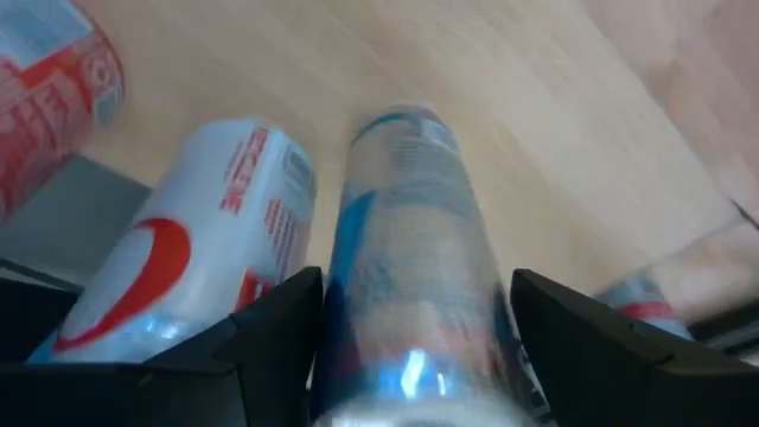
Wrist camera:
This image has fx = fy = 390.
Q1. If the photo is flipped horizontally, on which side of the Diet Coke can located at <211, 247> would the canned beverage located at <62, 76> appear: right or left?
A1. right

Q2. Sorting by position in the frame with the lowest in the image listed first, which of the Diet Coke can located at <211, 247> or the canned beverage located at <62, 76> comes first?
A2. the Diet Coke can

Q3. If the arm slides the Diet Coke can located at <211, 247> to the left in the image, does that move it away from or toward the canned beverage located at <62, 76>?
A3. toward

